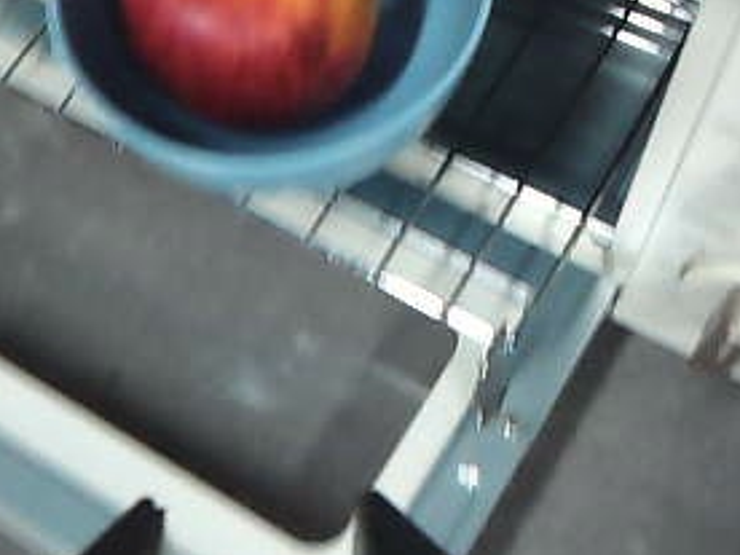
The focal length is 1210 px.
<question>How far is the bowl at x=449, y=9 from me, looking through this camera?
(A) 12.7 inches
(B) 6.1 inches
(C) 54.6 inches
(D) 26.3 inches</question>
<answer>(A) 12.7 inches</answer>
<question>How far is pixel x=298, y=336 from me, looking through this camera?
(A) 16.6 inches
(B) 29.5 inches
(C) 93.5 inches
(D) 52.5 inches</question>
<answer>(A) 16.6 inches</answer>
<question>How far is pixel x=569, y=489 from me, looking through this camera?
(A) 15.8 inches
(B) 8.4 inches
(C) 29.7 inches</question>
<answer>(A) 15.8 inches</answer>
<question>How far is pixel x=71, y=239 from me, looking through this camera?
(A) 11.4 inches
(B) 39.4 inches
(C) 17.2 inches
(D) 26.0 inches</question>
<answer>(C) 17.2 inches</answer>
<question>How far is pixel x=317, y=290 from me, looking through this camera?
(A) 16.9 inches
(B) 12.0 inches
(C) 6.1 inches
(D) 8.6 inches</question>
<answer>(A) 16.9 inches</answer>
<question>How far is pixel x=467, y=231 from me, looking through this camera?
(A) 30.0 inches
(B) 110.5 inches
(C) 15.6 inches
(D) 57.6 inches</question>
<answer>(C) 15.6 inches</answer>
